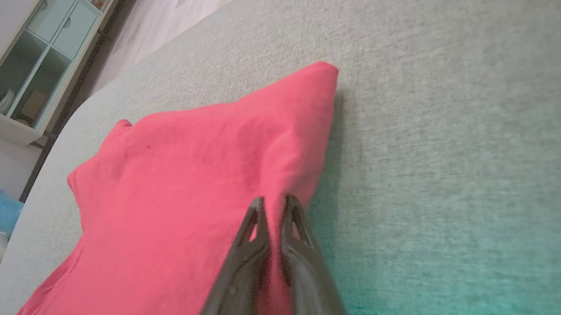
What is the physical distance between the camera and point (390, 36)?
141 mm

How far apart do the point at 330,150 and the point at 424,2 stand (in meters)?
0.083

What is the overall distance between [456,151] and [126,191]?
0.155m

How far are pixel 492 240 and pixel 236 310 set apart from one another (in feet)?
0.257

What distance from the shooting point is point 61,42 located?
1767 mm

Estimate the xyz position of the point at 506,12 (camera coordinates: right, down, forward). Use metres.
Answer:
(0.088, -0.057, 0.114)

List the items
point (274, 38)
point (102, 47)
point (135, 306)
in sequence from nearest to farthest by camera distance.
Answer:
1. point (135, 306)
2. point (274, 38)
3. point (102, 47)

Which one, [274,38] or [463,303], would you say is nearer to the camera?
[463,303]

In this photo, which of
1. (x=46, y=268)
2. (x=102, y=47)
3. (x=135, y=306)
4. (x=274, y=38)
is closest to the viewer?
(x=135, y=306)

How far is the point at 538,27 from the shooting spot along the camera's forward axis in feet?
0.343

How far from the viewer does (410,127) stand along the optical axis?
0.114 m

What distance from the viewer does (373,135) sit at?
0.398 feet

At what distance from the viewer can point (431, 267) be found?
0.294 feet

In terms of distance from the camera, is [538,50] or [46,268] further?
[46,268]

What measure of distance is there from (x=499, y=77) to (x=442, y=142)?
0.030 metres

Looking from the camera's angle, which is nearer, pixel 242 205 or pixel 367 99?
pixel 242 205

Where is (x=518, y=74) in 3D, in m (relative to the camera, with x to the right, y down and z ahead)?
(0.083, -0.029, 0.101)

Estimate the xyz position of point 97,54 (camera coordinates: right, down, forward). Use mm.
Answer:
(-1468, -828, 2273)

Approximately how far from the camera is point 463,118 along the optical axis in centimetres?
10.5

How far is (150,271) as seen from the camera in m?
0.117

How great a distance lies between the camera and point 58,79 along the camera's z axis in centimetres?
186.1

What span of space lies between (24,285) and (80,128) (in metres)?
0.217

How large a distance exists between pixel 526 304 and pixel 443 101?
0.072 m
